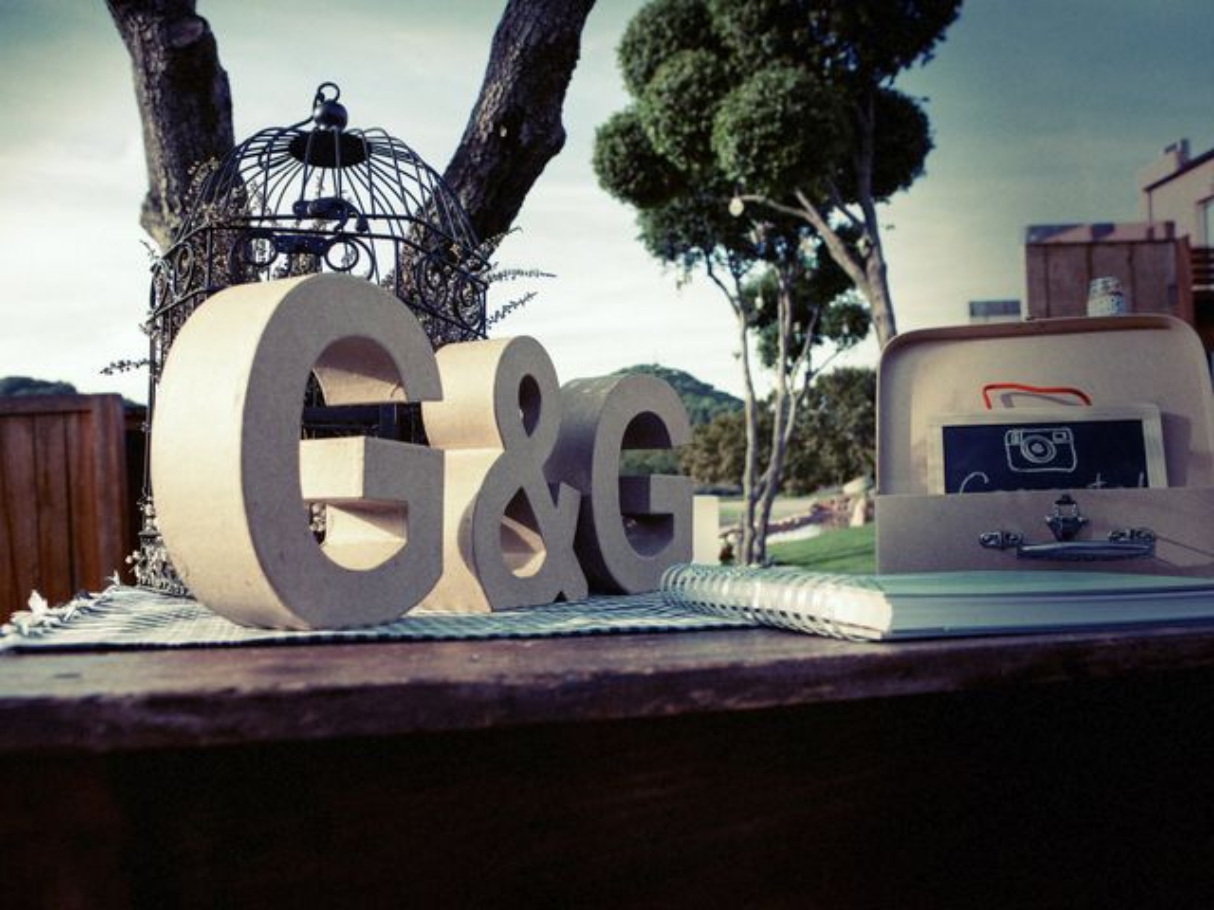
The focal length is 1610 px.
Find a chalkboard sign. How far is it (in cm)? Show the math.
Location: (1048, 450)
Endpoints: (932, 454), (1161, 446)
Apparent size = √((1161 − 932)² + (454 − 446)²) = 229 px
Actual size ≈ 14.5 cm
Depth = focal length × actual size ÷ apparent size = 1610 × 14.5 ÷ 229 = 101.9 cm
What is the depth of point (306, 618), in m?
0.868
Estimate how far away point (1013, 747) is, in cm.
81.7
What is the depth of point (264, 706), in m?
0.650
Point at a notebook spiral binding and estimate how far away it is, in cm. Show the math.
Location: (761, 596)
Endpoints: (662, 581), (860, 637)
Apparent size = √((860 − 662)² + (637 − 581)²) = 206 px
Actual size ≈ 10.0 cm
Depth = focal length × actual size ÷ apparent size = 1610 × 10.0 ÷ 206 = 78.2 cm
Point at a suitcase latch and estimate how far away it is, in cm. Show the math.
Location: (1068, 543)
Endpoints: (979, 535), (1154, 541)
Apparent size = √((1154 − 979)² + (541 − 535)²) = 175 px
Actual size ≈ 10.2 cm
Depth = focal length × actual size ÷ apparent size = 1610 × 10.2 ÷ 175 = 93.8 cm
